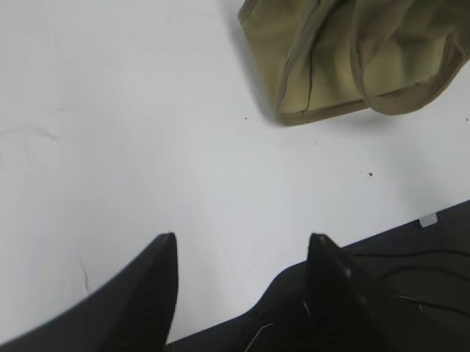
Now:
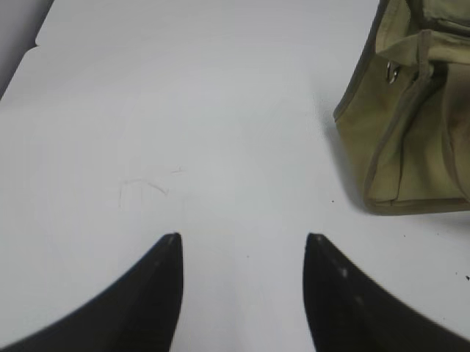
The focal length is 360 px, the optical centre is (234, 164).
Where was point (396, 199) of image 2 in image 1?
[306, 109]
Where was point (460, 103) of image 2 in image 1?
[370, 17]
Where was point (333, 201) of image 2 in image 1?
[246, 117]
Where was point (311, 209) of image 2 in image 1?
[225, 130]
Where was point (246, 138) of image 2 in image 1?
[143, 51]
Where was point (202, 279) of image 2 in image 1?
[123, 225]
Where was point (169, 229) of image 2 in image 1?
[74, 179]
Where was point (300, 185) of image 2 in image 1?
[211, 104]
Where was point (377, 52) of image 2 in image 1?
out of view
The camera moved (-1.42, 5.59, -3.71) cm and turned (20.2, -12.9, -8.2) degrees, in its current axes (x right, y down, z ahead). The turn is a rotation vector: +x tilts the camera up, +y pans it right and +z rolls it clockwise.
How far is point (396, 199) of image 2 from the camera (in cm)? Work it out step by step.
Match in image 1: (306, 109)
Lens distortion: small
Corrected for the turn = (306, 109) rotated by (-20.2, 12.9, 8.2) degrees = (397, 256)
Disparity in y = 256 - 199 = 57 px
Pixels from centre = 256 - 164 = 92 px
Depth = (focal length × move down - pixels from centre × move ahead) / disparity = (360 × 5.59 - 92 × (-3.71)) / 57 = (2012.4 - (-341.32)) / 57 = 2353.72 / 57 = 41.3 cm
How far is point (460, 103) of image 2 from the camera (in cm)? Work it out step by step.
Match in image 1: (370, 17)
Lens distortion: small
Corrected for the turn = (370, 17) rotated by (-20.2, 12.9, 8.2) degrees = (472, 170)
Disparity in y = 170 - 103 = 67 px
Pixels from centre = 170 - 164 = 6 px
Depth = (focal length × move down - pixels from centre × move ahead) / disparity = (360 × 5.59 - 6 × (-3.71)) / 67 = (2012.4 - (-22.26)) / 67 = 2034.66 / 67 = 30.4 cm
